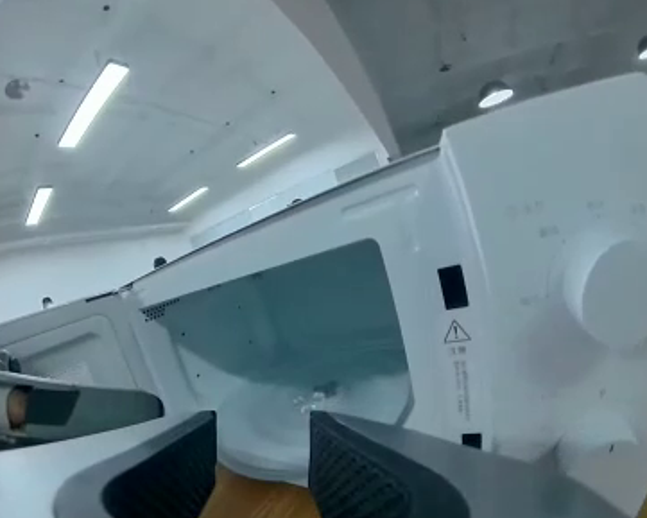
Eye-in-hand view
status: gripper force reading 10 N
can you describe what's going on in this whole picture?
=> a white microwave stands with its door swung open to the left, showing an empty-looking cavity with a round turntable. the dark-padded jaws of a gripper are in front of it at the bottom of the view. above is a pale ceiling with several bright strip lights.
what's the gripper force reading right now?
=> the gripper force reading is 10 N.
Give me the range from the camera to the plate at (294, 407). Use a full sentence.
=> The picture puts the plate at (294, 407) at a depth of 30.8 cm.
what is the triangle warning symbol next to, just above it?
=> the warning triangle is just under a small black rectangular slot on the microwave's front frame.
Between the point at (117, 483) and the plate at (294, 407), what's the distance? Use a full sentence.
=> The segment joining the point at (117, 483) and the plate at (294, 407) has a length of 30.3 cm.
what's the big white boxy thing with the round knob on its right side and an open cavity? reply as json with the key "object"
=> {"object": "microwave"}
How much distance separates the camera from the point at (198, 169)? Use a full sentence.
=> The camera is separated from the point at (198, 169) by 478.7 cm.
